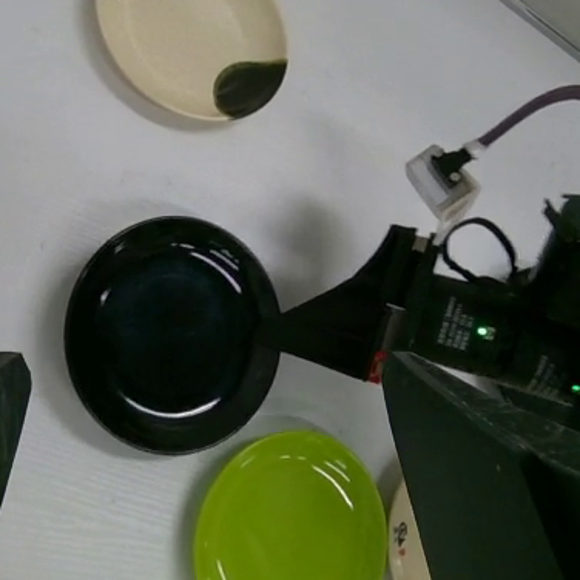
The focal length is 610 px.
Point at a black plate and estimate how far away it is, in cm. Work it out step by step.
Location: (171, 298)
Edges: (171, 218), (171, 452)
Span in pixels = 452 - 218 = 234 px
Actual span ~ 15.1 cm
Distance from the camera = focal length * actual span / span in pixels = 610 * 15.1 / 234 = 39.4 cm
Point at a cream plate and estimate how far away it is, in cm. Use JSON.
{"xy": [188, 19], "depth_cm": 44.5}
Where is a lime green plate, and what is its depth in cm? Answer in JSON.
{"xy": [292, 522], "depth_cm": 41.5}
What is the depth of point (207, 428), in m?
0.394
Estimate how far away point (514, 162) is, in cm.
58.4
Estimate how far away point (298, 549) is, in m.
0.414
